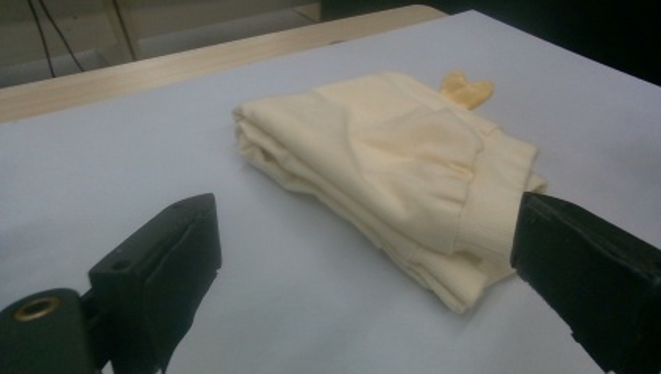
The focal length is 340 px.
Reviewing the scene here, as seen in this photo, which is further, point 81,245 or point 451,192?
point 81,245

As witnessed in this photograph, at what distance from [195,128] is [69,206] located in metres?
0.103

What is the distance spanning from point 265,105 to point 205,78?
131 mm

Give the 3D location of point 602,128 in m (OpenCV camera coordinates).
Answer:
(0.268, -0.058, 0.331)

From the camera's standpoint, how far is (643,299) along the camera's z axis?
0.198 feet

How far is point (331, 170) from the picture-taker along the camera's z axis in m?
0.196

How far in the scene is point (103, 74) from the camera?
13.87 inches

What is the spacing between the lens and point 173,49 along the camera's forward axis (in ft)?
4.552

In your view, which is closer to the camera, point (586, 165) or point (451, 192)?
point (451, 192)

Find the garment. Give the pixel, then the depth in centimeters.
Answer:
[390,170], 19.4 centimeters

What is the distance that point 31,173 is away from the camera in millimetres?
228

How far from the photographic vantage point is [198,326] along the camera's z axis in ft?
0.558

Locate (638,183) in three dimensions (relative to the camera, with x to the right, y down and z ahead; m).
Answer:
(0.257, -0.003, 0.280)

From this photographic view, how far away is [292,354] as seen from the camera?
16.5cm

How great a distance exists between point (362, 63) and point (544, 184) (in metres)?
0.237

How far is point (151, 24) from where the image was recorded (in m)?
1.241

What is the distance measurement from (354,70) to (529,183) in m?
0.224

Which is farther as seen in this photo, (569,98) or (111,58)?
(111,58)
